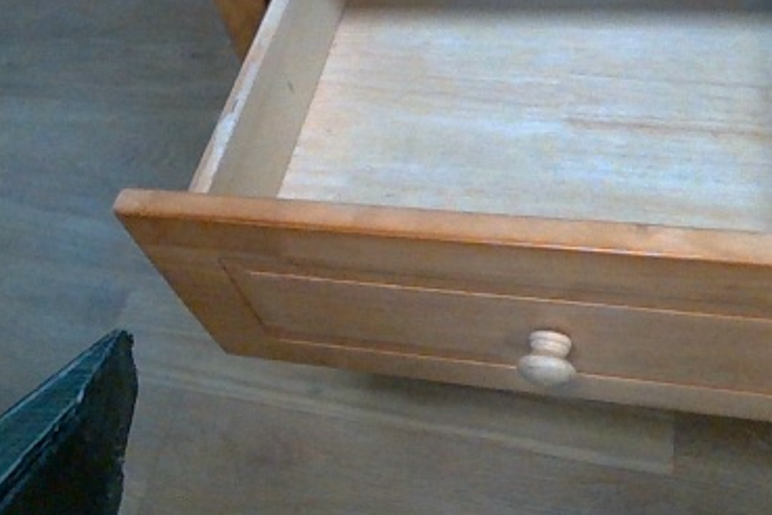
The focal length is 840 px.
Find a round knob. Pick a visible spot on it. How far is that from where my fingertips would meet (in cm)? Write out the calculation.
Where the fingertips would meet: pixel (459, 352), depth ≈ 10.0 cm
Round knob: pixel (547, 363), depth ≈ 34.8 cm
Forward = object depth - fingertip depth = 34.8 - 10.0 = 24.8 cm
Right of the fingertips ≈ 5.6 cm
Down from the fingertips ≈ 6.0 cm
Distance = √(forward² + right² + down²) = √(24.8² + 5.6² + 6.0²) = 26.1 cm
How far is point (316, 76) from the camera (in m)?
0.527
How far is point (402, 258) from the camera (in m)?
0.337
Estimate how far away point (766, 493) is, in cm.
60.7
